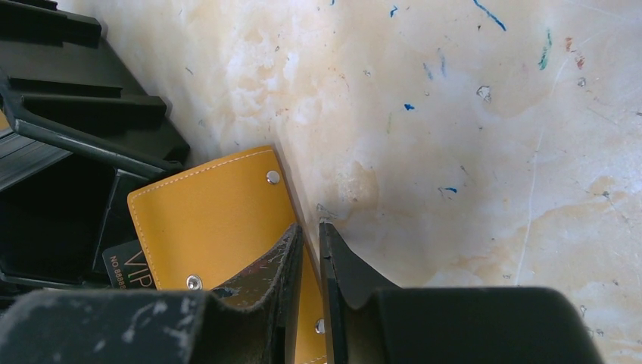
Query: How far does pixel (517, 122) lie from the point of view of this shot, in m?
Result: Around 0.105 meters.
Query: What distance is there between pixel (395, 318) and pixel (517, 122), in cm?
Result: Around 9.7 centimeters.
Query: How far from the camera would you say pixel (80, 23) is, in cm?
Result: Around 21.0 centimeters.
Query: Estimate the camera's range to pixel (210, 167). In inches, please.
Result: Around 6.0 inches.
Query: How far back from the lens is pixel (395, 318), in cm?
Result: Around 3.3 centimeters.
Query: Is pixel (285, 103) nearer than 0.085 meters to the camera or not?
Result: No.
